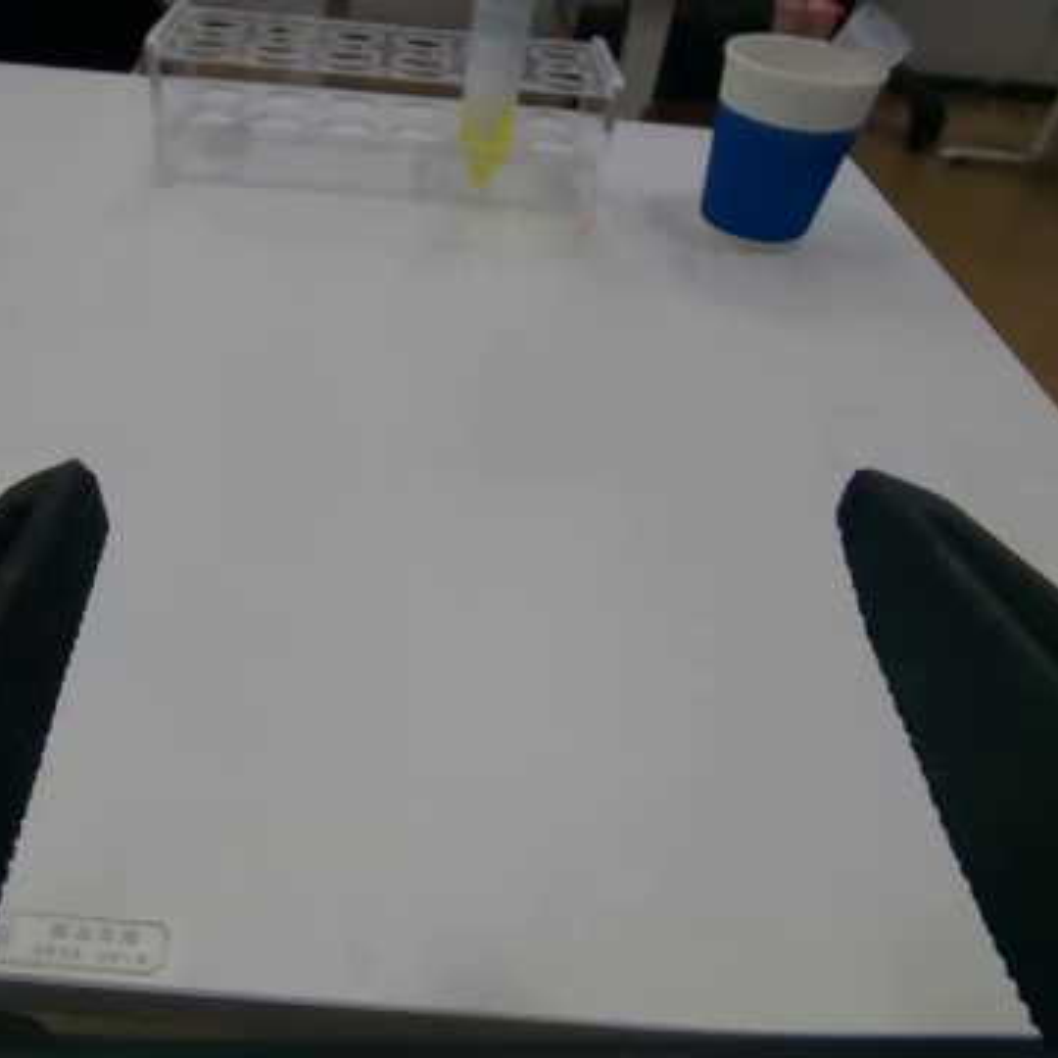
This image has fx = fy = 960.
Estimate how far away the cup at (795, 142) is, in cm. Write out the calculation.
Physical size ~ 6.3 cm
Edge pixels: (716, 130), (846, 151)
Size in the image = sqrt((846 - 716)**2 + (151 - 130)**2) = 132 px
Depth = focal length * physical size / size in the image = 960 * 6.3 / 132 = 45.8 cm
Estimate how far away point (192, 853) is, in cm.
23.3
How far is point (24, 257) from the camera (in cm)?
45.0
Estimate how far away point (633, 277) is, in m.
0.474
